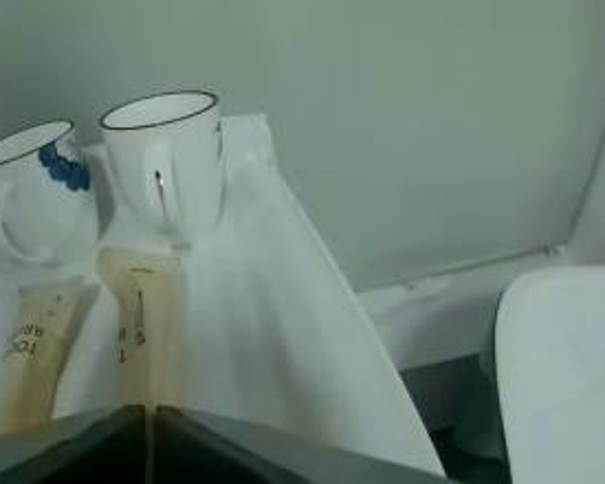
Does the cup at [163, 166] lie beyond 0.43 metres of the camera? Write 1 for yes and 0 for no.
0
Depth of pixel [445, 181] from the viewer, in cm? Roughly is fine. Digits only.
59
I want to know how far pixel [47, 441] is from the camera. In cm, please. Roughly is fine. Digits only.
6
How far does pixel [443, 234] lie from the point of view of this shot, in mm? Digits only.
660
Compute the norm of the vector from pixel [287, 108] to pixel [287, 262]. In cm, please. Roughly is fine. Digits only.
29
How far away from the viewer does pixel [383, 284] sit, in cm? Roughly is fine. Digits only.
69
